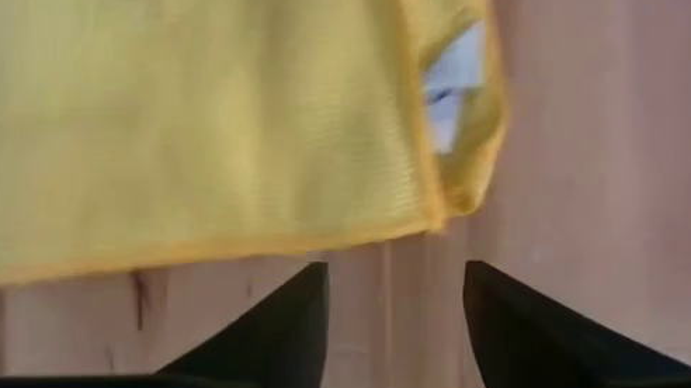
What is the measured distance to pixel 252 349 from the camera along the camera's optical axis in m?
0.065

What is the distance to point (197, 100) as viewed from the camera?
0.453ft

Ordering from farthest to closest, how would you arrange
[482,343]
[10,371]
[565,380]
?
1. [10,371]
2. [482,343]
3. [565,380]

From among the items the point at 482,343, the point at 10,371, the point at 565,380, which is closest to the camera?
the point at 565,380

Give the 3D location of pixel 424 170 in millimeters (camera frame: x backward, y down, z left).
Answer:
(-134, -7, -23)

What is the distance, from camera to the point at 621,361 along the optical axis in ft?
0.194

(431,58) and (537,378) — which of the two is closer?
(537,378)

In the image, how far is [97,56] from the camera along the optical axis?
0.138 meters

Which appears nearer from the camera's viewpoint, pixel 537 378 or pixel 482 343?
pixel 537 378

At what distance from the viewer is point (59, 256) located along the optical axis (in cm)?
13.4

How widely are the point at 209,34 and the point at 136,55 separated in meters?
0.023

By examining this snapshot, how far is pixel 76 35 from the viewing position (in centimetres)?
13.9

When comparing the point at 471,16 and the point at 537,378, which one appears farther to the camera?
the point at 471,16

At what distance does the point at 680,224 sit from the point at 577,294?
0.039 m

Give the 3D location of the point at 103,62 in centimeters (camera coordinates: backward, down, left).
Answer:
(-13.8, -3.9, 7.2)

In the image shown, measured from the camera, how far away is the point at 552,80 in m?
0.140

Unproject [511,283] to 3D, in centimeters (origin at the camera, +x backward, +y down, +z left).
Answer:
(-9.0, 1.8, -3.3)

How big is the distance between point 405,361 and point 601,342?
77 millimetres

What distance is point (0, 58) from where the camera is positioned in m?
0.138

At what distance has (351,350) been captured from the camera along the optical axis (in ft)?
0.437

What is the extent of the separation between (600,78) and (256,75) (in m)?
0.106

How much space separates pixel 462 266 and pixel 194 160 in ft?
0.281

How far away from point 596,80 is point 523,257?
0.059 metres
